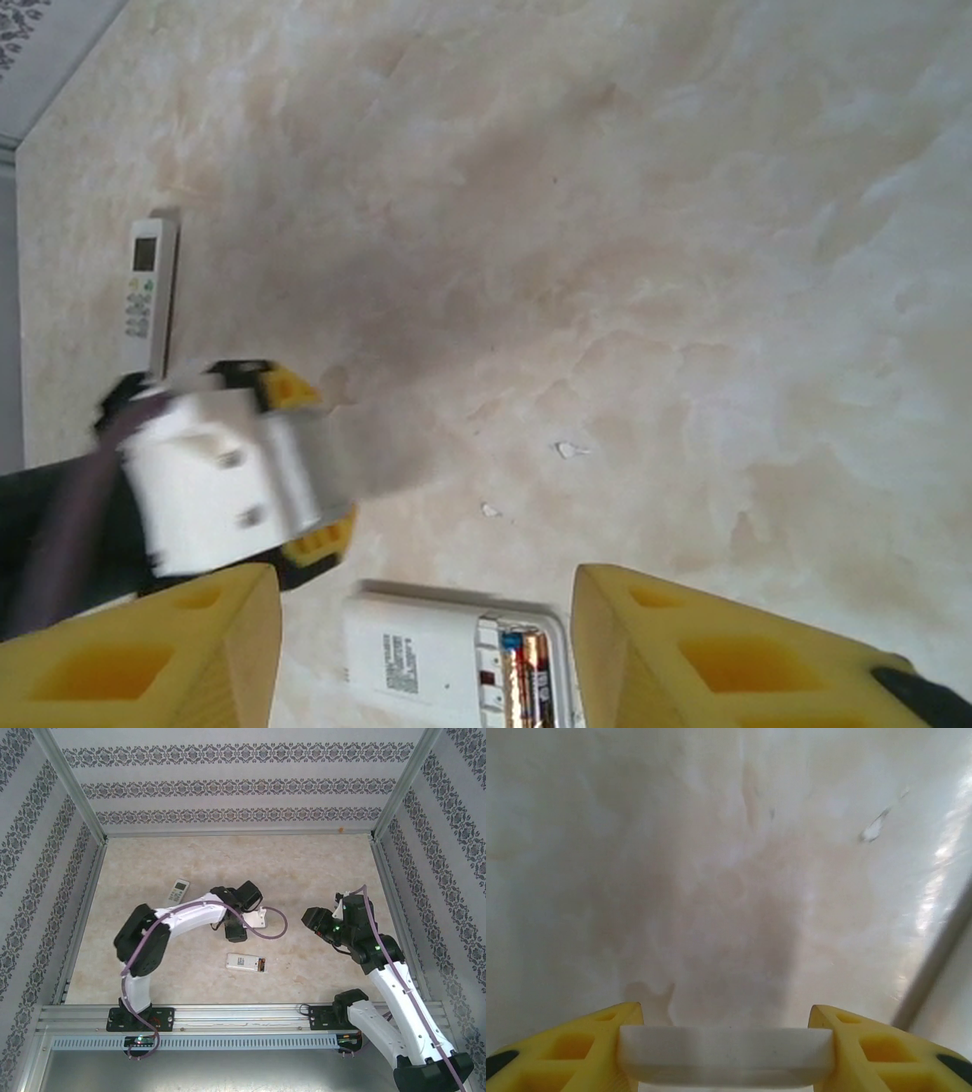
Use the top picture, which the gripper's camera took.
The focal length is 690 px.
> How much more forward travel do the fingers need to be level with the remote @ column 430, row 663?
The along-axis distance from the fingertips to the remote @ column 430, row 663 works out to 15.1 centimeters.
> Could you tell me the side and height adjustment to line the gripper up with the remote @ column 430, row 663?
To point right at the remote @ column 430, row 663, I need to shift 0.4 centimeters right and 20.1 centimeters down.
